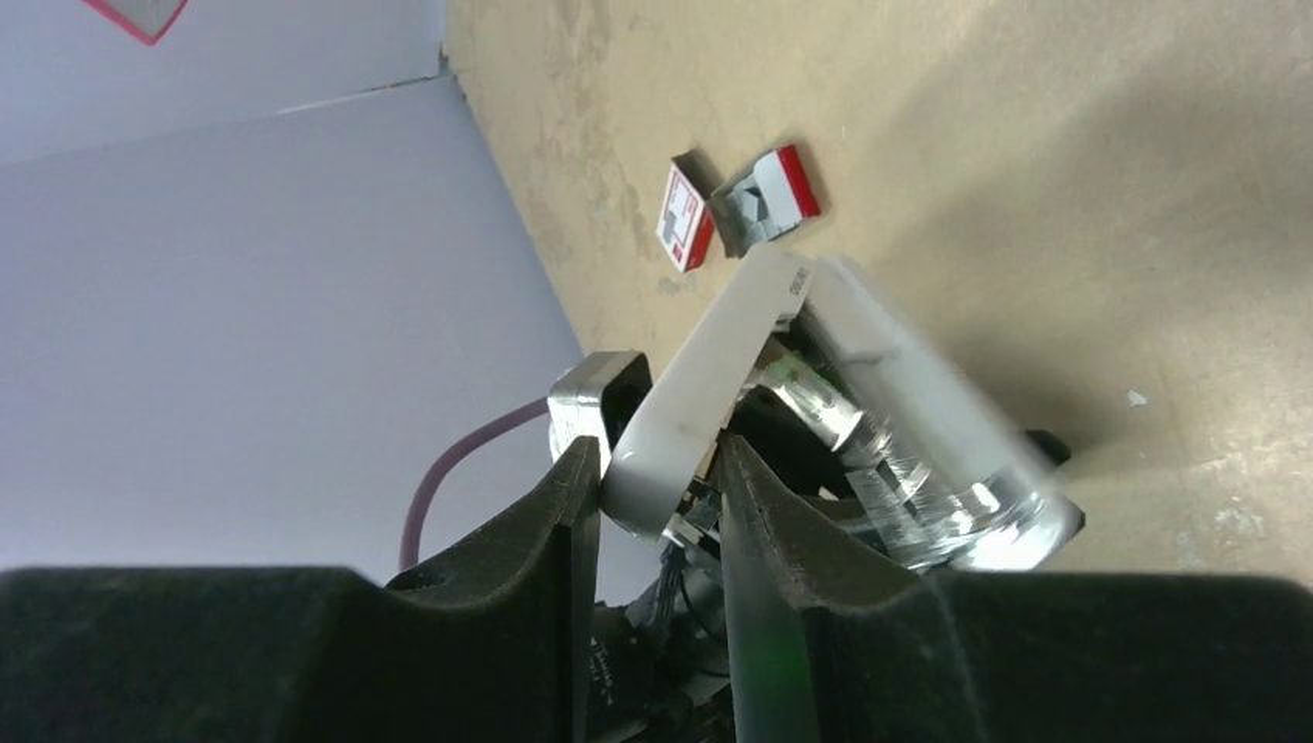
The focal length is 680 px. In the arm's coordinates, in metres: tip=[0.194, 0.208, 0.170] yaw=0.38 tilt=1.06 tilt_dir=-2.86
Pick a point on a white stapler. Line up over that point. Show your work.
White stapler: pixel (743, 333)
Spot straight below the gripper: (1120, 246)
Offset right in the picture ≈ -0.012 m
Offset up in the picture ≈ 0.014 m, after correcting for the viewing angle (in raw pixels, the point is below the landing spot)
Picture right, in the arm's axes = (cos(yaw), sin(yaw)) = (cos(0.38), sin(0.38)) = (0.929, 0.371)
Picture up, in the arm's axes = (-sin(yaw), cos(yaw)) = (-0.371, 0.929)
Move = offset right × picture right + offset up × picture up = -0.012 × (0.929, 0.371) + 0.014 × (-0.371, 0.929) = (-0.016, 0.009) m
Target = tip + move = (0.194, 0.208) + (-0.016, 0.009) = (0.178, 0.217) m
Length of the move = √((-0.016)² + 0.009²) = 0.018 m
Already lined up (within 0.02 m)? 0.018 < 0.02, so yes
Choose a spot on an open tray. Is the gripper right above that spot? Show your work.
Open tray: pixel (770, 194)
Spot straight below the gripper: (1120, 246)
Offset right in the picture ≈ -0.147 m
Offset up in the picture ≈ -0.052 m, after correcting for the viewing angle (in raw pixels, the point is above the landing spot)
Picture right, in the arm's axes = (cos(yaw), sin(yaw)) = (cos(0.38), sin(0.38)) = (0.929, 0.371)
Picture up, in the arm's axes = (-sin(yaw), cos(yaw)) = (-0.371, 0.929)
Move = offset right × picture right + offset up × picture up = -0.147 × (0.929, 0.371) + (-0.052) × (-0.371, 0.929) = (-0.117, -0.103) m
Target = tip + move = (0.194, 0.208) + (-0.117, -0.103) = (0.077, 0.105) m
Length of the move = √((-0.117)² + (-0.103)²) = 0.156 m
Lined up (within 0.02 m)? 0.156 ≥ 0.02, so no
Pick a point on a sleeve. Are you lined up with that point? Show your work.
Sleeve: pixel (685, 217)
Spot straight below the gripper: (1120, 246)
Offset right in the picture ≈ -0.221 m
Offset up in the picture ≈ -0.105 m, after correcting for the viewing angle (in raw pixels, the point is above the landing spot)
Picture right, in the arm's axes = (cos(yaw), sin(yaw)) = (cos(0.38), sin(0.38)) = (0.929, 0.371)
Picture up, in the arm's axes = (-sin(yaw), cos(yaw)) = (-0.371, 0.929)
Move = offset right × picture right + offset up × picture up = -0.221 × (0.929, 0.371) + (-0.105) × (-0.371, 0.929) = (-0.166, -0.180) m
Target = tip + move = (0.194, 0.208) + (-0.166, -0.180) = (0.028, 0.028) m
Length of the move = √((-0.166)² + (-0.180)²) = 0.245 m
Lined up (within 0.02 m)? 0.245 ≥ 0.02, so no
